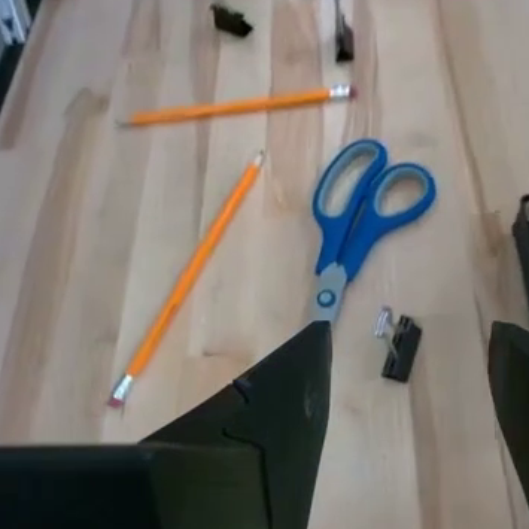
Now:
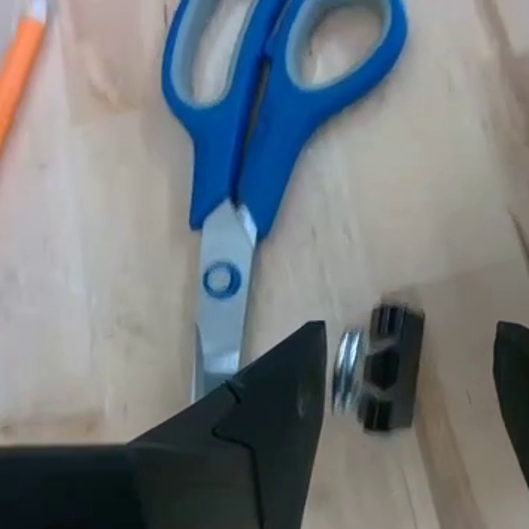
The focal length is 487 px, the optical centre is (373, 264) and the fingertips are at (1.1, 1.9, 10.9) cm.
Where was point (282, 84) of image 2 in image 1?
[370, 211]
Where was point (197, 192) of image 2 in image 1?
[321, 257]
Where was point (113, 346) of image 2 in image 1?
[265, 323]
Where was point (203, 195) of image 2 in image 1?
[323, 259]
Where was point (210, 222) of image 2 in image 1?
[325, 272]
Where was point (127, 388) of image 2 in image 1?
[268, 343]
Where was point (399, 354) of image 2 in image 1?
[404, 338]
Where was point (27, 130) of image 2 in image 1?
[241, 216]
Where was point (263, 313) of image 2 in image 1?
[344, 317]
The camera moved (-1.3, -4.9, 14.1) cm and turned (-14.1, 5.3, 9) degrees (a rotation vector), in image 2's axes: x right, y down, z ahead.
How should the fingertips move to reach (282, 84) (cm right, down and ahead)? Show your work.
Same point in image 1: (370, 211)
Lens distortion: small
Without the rotation = (370, 211) rotated by (14.1, -5.3, -9) degrees = (305, 88)
Shift in x = 305 - 282 = 23 px
Pixels from centre = 305 - 373 = -68 px
Depth = (focal length * move right - pixels from centre * move ahead) / shift = (487 * (-1.3) - (-68) * 14.1) / 23 = (-633.1 - (-958.8)) / 23 = 325.7 / 23 = 14.2 cm
Right of the camera = (x - centre x) * depth / focal length = (282 - 373) * 14.2 / 487 = -2.7 cm
Down from the camera = (y - centre y) * depth / focal length = (84 - 264) * 14.2 / 487 = -5.2 cm
Offset = (right, down, depth) - fingertips = (-2.7, -5.2, 14.2) - (1.1, 1.9, 10.9) = (-3.8, -7.1, 3.3) cm
Between the fingers? no
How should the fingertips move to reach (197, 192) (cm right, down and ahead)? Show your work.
Same point in image 1: (321, 257)
Lens distortion: small
Without the rotation = (321, 257) rotated by (14.1, -5.3, -9) degrees = (262, 146)
Shift in x = 262 - 197 = 65 px
Pixels from centre = 262 - 373 = -111 px
Depth = (focal length * move right - pixels from centre * move ahead) / shift = (487 * (-1.3) - (-111) * 14.1) / 65 = (-633.1 - (-1565.1)) / 65 = 932 / 65 = 14.3 cm
Right of the camera = (x - centre x) * depth / focal length = (197 - 373) * 14.3 / 487 = -5.2 cm
Down from the camera = (y - centre y) * depth / focal length = (192 - 264) * 14.3 / 487 = -2.1 cm
Offset = (right, down, depth) - fingertips = (-5.2, -2.1, 14.3) - (1.1, 1.9, 10.9) = (-6.3, -4.0, 3.4) cm
Between the fingers? no
